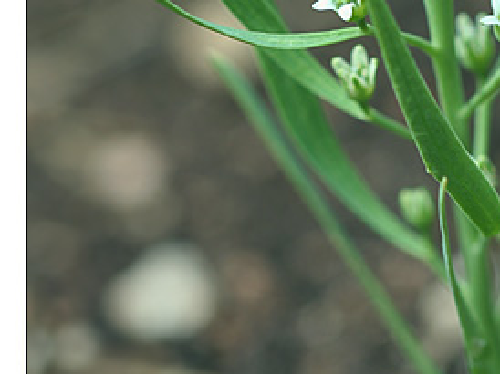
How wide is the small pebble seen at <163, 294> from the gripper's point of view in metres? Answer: I'd estimate 0.013 meters.
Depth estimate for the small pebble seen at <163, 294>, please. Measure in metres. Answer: 0.254 meters or so.
